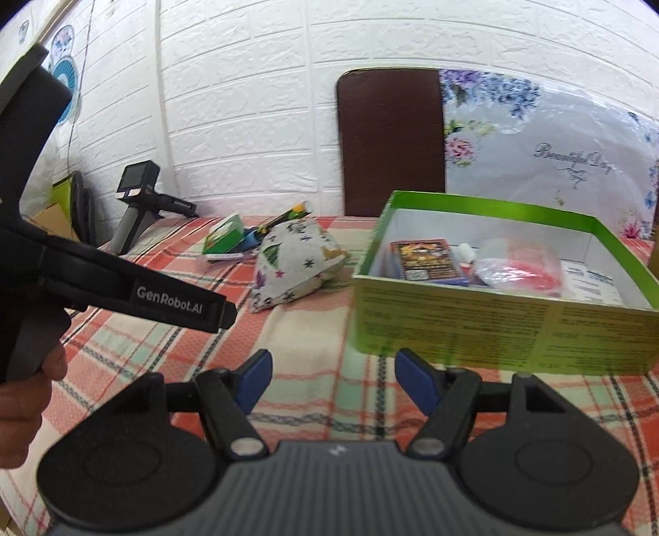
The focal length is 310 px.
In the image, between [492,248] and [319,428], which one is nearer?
[319,428]

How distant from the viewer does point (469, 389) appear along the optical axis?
80mm

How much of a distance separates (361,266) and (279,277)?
101mm

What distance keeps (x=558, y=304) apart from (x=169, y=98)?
0.690 m

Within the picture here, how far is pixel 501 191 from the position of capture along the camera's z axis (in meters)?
0.426

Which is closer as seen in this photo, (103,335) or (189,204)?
(103,335)

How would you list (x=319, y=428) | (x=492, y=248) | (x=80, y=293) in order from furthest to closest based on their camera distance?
(x=492, y=248) → (x=319, y=428) → (x=80, y=293)

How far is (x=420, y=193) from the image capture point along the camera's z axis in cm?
34.4

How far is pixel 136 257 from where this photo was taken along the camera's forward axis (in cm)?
41.3

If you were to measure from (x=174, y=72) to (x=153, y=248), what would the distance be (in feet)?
1.195

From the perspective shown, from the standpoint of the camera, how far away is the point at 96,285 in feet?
0.252

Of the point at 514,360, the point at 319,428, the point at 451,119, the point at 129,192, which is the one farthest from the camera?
the point at 129,192

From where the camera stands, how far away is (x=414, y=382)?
0.109 m

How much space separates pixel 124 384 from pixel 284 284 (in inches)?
6.80

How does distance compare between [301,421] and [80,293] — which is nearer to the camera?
[80,293]

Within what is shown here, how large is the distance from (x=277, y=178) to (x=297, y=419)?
45.0cm

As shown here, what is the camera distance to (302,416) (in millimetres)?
176

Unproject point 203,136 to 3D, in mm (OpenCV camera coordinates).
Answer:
(-262, -285, 500)

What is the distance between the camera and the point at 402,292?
0.607ft

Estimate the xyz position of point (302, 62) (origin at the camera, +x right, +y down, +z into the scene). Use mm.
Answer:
(-60, -364, 405)

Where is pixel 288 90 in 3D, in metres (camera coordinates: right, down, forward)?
(-0.084, -0.325, 0.435)

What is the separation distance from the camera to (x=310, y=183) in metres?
0.514

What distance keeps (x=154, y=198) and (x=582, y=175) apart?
2.478 feet
